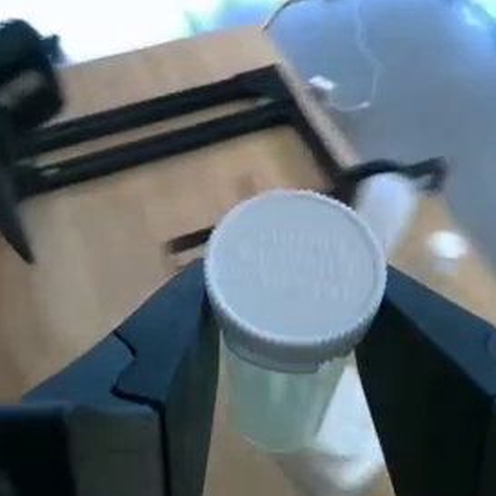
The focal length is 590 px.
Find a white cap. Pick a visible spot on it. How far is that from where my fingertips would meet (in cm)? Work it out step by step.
Where the fingertips would meet: at (294, 279), depth ≈ 10.9 cm
White cap: at (295, 266), depth ≈ 8.4 cm
Ahead = object depth - fingertip depth = 8.4 - 10.9 = -2.5 cm
Right of the fingertips ≈ -0.2 cm
Down from the fingertips ≈ -0.6 cm
Distance = √(ahead² + right² + down²) = √((-2.5)² + (-0.2)² + (-0.6)²) = 2.6 cm
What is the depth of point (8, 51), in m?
0.279
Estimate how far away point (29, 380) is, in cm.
49.1
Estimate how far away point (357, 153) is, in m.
1.821
